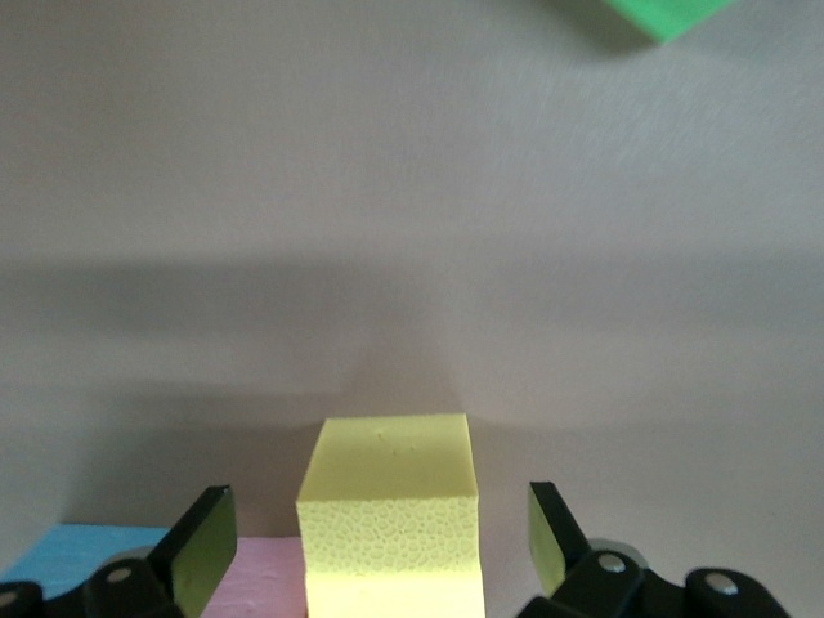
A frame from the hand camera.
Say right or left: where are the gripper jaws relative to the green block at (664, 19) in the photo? left
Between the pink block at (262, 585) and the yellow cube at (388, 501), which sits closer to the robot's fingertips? the yellow cube
